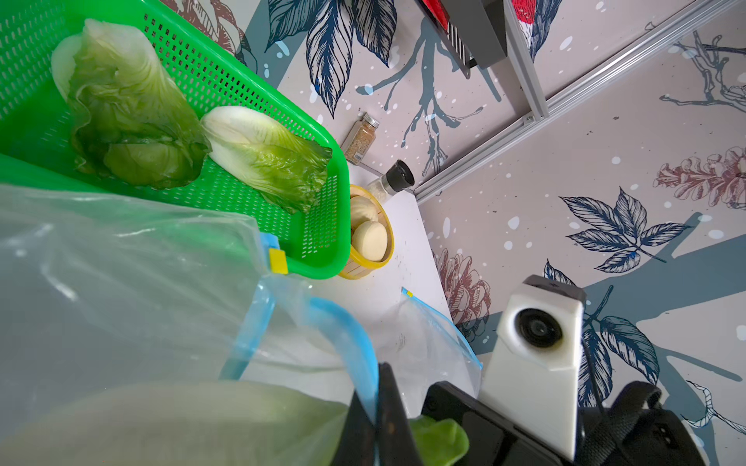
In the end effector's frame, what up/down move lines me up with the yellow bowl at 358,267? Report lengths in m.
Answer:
Down by 0.184 metres.
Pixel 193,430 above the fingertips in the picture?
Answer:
No.
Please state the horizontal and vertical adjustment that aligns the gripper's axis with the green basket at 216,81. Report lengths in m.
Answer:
Left by 0.220 metres / up by 0.094 metres.
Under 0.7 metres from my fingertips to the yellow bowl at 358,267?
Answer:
Yes.
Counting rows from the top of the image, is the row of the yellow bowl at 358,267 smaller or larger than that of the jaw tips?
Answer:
Smaller.
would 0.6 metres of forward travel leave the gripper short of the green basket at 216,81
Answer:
No.
